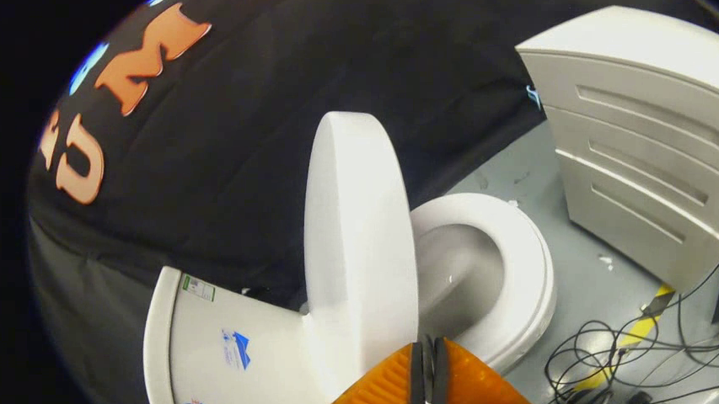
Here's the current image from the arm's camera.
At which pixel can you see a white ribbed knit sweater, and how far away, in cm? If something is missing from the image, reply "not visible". not visible
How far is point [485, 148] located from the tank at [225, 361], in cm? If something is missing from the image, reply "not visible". 111.9 centimetres
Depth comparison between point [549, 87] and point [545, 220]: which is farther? Point [545, 220]
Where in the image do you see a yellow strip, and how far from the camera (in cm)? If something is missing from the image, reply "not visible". [627, 341], 33.2 centimetres
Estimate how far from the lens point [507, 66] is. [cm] 79.8 centimetres
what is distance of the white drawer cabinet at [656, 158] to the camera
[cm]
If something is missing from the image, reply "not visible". 20.7 centimetres
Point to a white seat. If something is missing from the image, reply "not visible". [528, 261]
